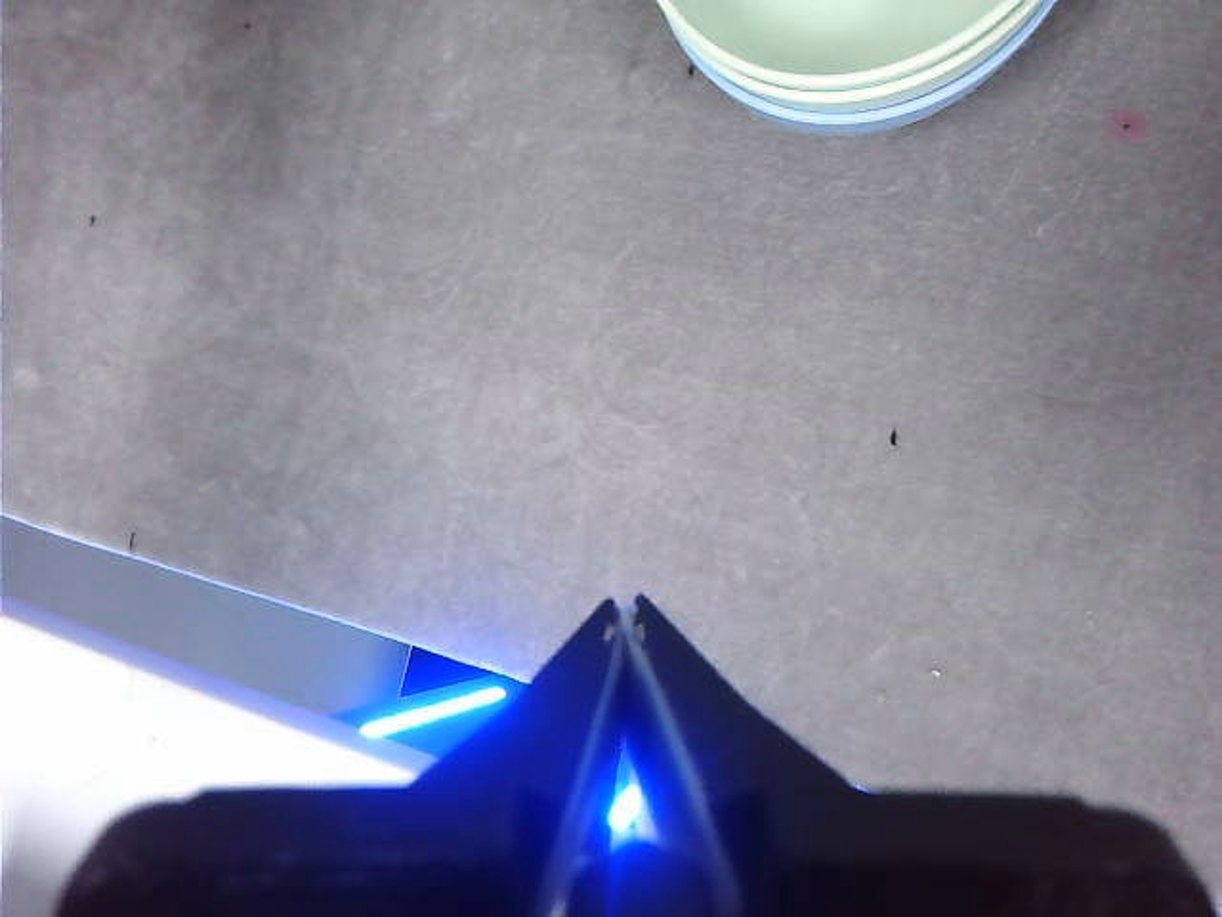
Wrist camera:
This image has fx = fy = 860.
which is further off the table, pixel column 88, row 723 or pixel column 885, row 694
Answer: pixel column 88, row 723
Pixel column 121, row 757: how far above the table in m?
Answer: 0.051
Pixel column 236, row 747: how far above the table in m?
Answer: 0.055
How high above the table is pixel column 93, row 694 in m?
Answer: 0.053
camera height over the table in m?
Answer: 0.337
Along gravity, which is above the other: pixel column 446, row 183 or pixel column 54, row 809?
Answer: pixel column 54, row 809
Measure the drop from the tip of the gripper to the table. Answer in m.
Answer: 0.207
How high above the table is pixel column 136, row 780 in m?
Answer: 0.050
